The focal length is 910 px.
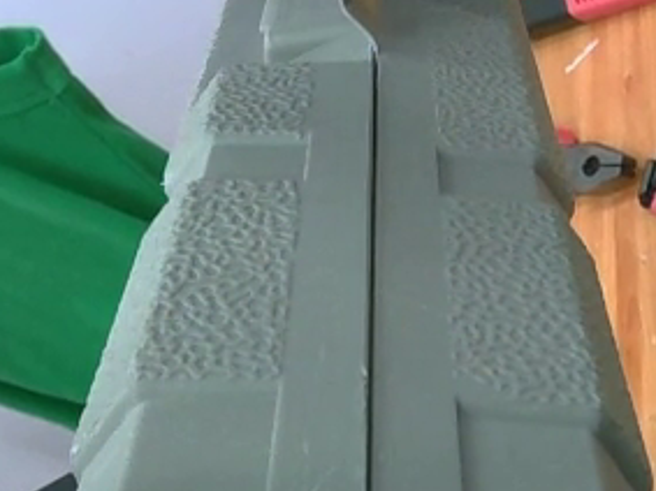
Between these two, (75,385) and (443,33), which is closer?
(443,33)

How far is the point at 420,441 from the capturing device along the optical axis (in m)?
0.065

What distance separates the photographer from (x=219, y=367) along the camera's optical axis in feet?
0.233

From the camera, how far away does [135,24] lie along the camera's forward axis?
0.872m

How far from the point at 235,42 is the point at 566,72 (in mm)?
408

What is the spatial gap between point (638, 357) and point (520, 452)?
0.345m

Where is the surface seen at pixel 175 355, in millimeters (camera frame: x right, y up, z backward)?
(-12, -9, -72)

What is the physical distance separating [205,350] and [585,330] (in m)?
0.032

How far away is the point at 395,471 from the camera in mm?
63

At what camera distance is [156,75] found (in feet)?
2.838

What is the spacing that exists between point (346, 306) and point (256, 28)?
51 mm

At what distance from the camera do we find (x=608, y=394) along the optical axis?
0.071 m

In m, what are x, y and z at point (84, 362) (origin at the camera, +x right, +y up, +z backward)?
(-0.155, -0.075, -0.580)

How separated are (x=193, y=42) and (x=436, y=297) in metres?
0.853

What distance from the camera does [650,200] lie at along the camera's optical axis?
1.301ft

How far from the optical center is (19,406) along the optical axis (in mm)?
618

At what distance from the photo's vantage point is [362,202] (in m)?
0.086

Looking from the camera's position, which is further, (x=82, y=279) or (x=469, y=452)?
(x=82, y=279)

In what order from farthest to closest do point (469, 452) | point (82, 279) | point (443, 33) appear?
point (82, 279) > point (443, 33) > point (469, 452)

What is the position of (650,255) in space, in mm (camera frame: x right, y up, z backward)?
(143, -5, -396)

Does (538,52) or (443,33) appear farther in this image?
(538,52)

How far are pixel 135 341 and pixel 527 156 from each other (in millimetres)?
44

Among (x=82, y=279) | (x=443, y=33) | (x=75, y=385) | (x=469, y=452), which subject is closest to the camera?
(x=469, y=452)
